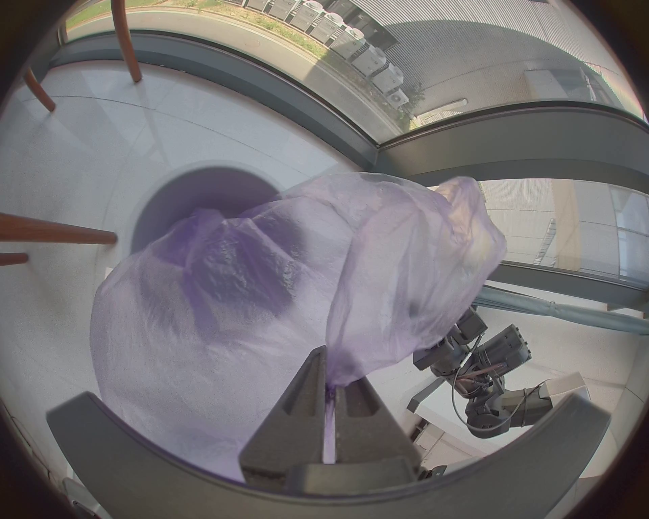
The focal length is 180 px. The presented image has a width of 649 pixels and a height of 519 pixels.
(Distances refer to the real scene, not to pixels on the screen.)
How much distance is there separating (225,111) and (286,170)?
0.230 metres

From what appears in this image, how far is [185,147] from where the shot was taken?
0.964 feet

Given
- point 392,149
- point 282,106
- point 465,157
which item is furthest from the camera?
point 392,149

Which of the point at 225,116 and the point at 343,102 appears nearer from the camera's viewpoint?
the point at 225,116

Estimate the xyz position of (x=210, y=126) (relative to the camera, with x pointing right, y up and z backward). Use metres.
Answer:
(-0.276, 0.323, -0.313)

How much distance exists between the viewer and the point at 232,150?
14.02 inches

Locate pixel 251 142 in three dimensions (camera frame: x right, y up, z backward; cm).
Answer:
(-18.6, 30.0, -37.6)

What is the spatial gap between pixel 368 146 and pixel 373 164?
0.064 m

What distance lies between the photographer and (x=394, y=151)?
1.538 feet

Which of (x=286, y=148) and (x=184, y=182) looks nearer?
(x=184, y=182)

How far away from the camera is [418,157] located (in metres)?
0.394

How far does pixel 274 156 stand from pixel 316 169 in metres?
0.130

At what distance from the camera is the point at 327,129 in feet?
1.421

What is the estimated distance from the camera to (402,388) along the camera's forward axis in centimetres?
113.2

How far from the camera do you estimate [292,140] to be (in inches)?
17.03

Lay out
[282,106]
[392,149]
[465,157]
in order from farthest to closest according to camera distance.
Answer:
[392,149] > [282,106] > [465,157]

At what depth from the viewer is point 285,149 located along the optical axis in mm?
426

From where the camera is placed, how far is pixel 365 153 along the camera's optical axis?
20.13 inches

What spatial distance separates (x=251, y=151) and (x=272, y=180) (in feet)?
0.308

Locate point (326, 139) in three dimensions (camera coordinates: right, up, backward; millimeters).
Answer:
(7, 369, -471)

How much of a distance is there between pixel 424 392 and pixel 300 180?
212.2 centimetres

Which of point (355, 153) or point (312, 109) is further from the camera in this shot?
point (355, 153)
